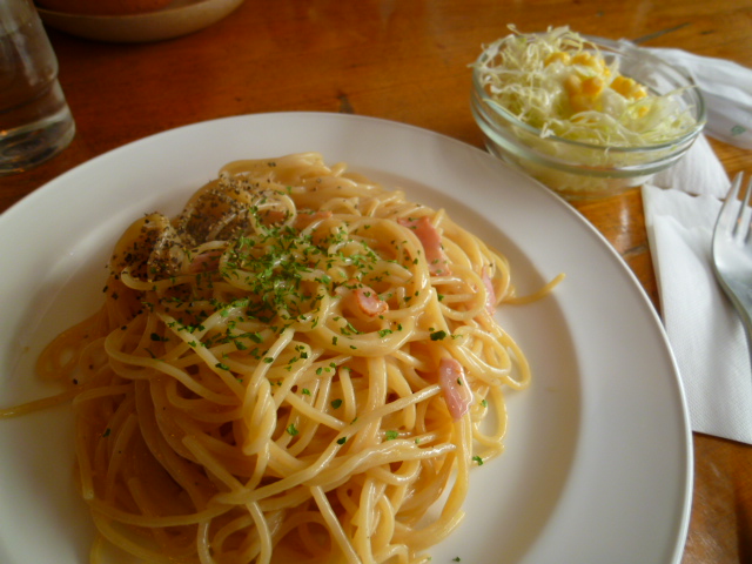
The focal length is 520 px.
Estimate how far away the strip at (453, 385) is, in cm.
17.2
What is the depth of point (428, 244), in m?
0.206
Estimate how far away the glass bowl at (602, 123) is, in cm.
29.5
